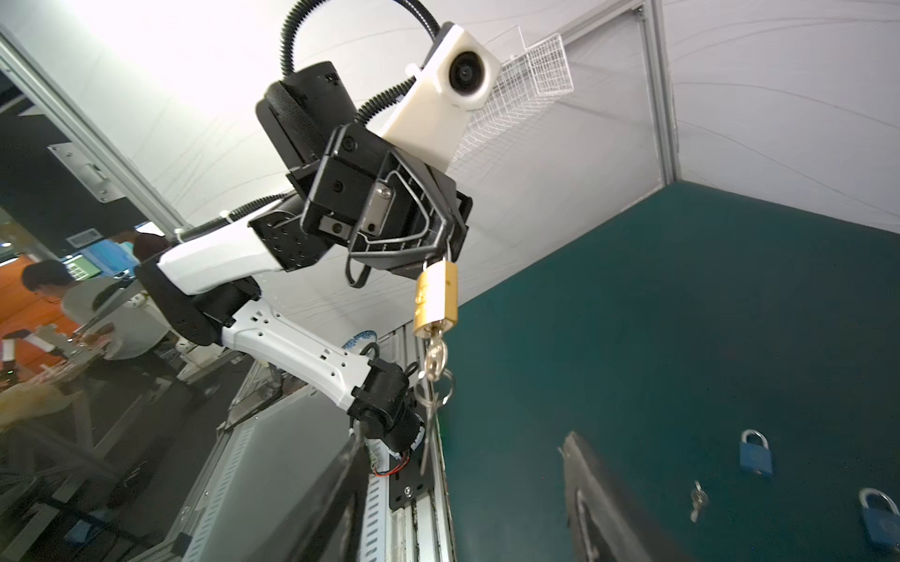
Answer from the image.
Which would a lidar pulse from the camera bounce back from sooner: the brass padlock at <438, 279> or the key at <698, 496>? The brass padlock.
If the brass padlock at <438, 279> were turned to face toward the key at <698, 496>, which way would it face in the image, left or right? Right.
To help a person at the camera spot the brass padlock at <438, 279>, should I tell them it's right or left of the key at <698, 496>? Left.
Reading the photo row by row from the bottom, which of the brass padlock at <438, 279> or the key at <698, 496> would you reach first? The key.
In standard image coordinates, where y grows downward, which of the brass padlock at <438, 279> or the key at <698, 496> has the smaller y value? The brass padlock.
